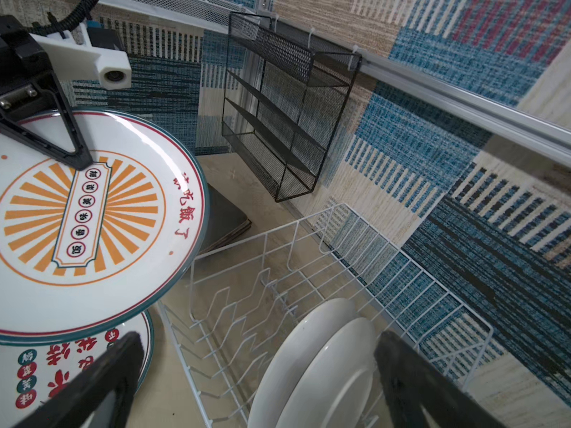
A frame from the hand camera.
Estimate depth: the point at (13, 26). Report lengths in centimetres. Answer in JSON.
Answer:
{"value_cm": 15.9}
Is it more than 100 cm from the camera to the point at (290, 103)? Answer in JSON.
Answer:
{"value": false}
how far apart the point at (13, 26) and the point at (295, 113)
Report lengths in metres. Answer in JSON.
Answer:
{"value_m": 0.588}
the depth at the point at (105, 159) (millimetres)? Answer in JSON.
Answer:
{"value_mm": 217}
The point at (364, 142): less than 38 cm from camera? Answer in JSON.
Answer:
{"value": false}
